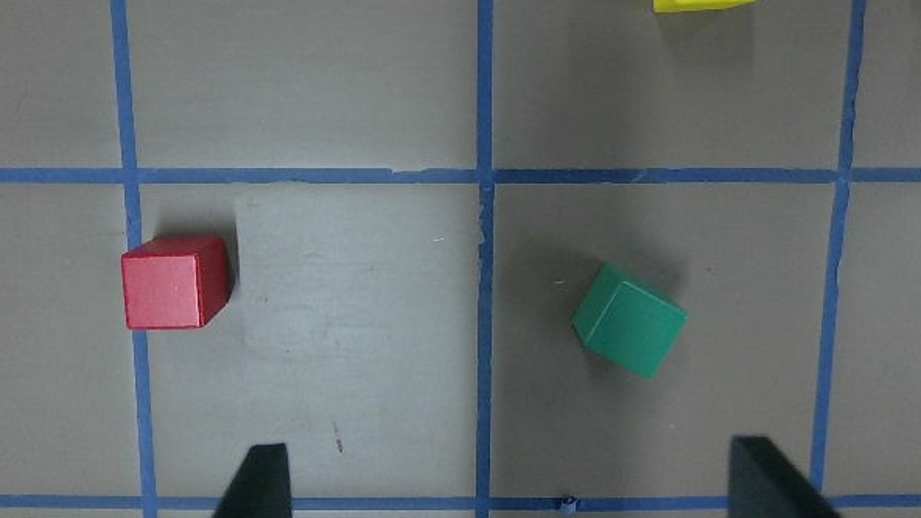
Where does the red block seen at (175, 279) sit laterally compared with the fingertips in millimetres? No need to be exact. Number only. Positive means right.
-181
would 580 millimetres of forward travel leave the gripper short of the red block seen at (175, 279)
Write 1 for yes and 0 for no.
0
